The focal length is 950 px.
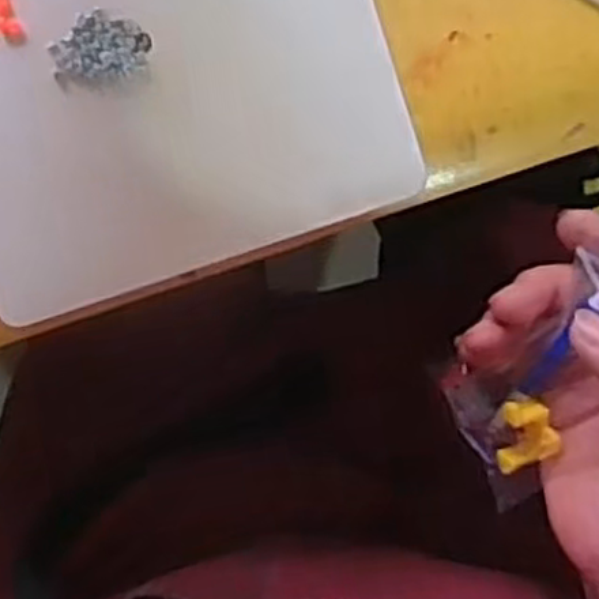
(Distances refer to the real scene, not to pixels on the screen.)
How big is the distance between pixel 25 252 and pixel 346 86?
0.143 metres

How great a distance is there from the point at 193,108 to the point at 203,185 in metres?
0.031

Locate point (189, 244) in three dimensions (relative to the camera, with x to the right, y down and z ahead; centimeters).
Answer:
(-4.5, -2.2, 38.3)

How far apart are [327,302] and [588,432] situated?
214 millimetres

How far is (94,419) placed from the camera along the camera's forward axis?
1.823ft

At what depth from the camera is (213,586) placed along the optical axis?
0.450 meters

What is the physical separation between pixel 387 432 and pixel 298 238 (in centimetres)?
23.0

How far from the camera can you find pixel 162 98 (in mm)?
372

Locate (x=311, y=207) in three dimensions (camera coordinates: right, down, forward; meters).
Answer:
(0.004, -0.036, 0.379)

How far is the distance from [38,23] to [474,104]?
0.566 ft

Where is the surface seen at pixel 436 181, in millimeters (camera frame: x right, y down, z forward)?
(54, -46, 380)

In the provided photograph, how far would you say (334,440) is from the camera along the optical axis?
22.95 inches

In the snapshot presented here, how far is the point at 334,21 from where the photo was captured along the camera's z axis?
1.212 feet

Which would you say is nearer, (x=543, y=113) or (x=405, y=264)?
(x=543, y=113)

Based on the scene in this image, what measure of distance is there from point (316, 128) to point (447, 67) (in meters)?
0.055

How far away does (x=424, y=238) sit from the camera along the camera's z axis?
1.866 ft

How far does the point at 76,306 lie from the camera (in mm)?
379

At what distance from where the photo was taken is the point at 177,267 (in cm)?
38.4

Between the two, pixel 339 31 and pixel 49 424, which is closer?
pixel 339 31

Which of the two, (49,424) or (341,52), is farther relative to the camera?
(49,424)

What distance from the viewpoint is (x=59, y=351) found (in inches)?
21.72
